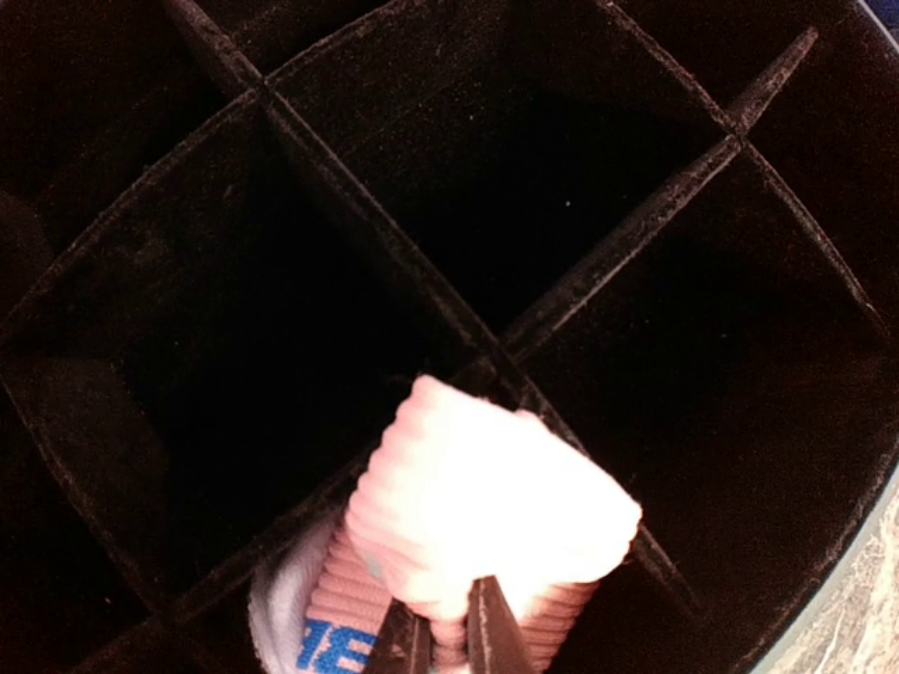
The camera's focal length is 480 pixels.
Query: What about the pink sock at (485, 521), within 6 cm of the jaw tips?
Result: Yes
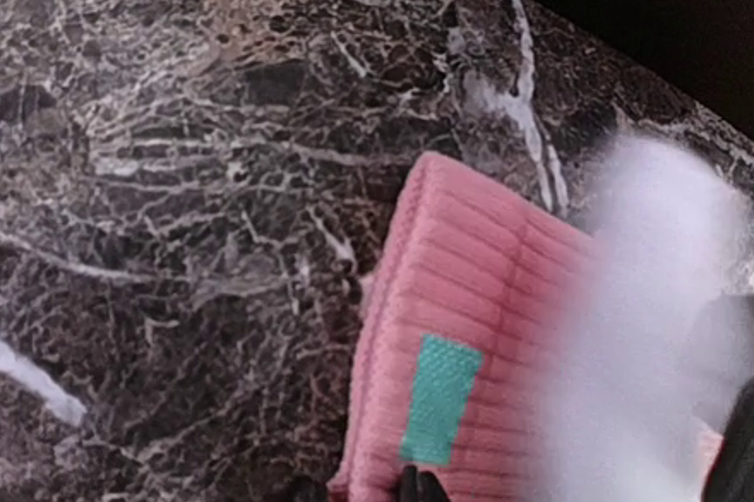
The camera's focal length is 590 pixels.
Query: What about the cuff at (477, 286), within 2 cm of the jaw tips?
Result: No
